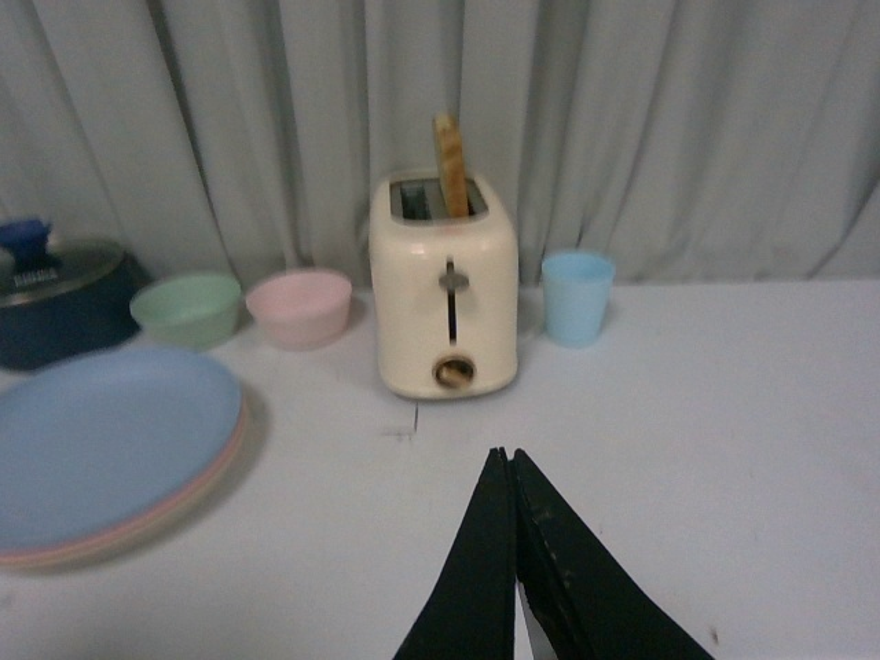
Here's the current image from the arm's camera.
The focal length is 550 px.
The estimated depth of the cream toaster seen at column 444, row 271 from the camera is 0.442m.
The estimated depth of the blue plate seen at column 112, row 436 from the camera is 0.475m.
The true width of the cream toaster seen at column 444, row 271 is 0.124m.
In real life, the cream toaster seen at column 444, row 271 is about 0.191m long.
